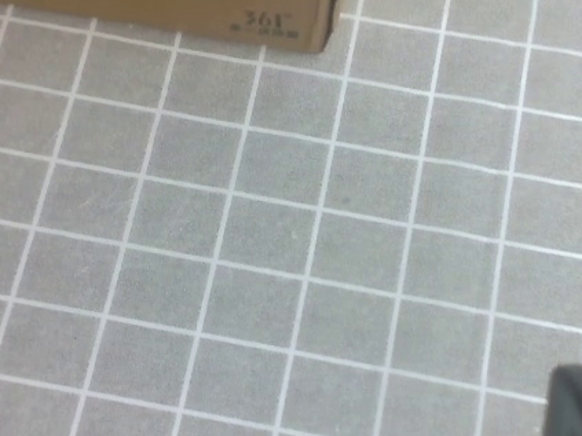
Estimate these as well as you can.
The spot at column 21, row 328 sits 414mm from the camera.
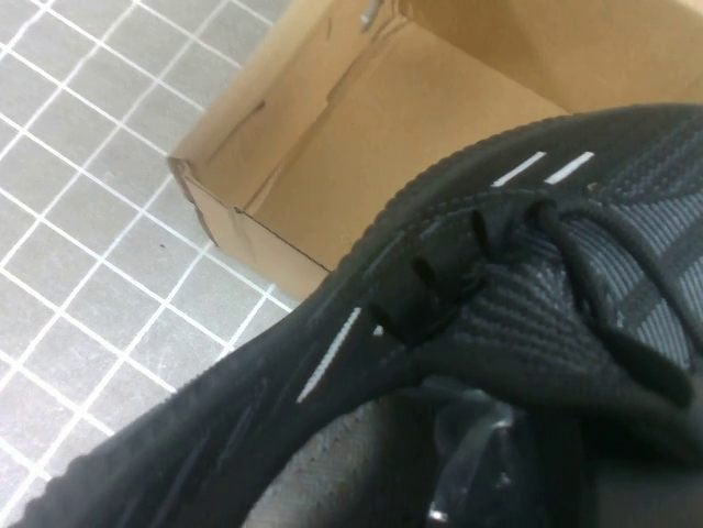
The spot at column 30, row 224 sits 415mm from the camera.
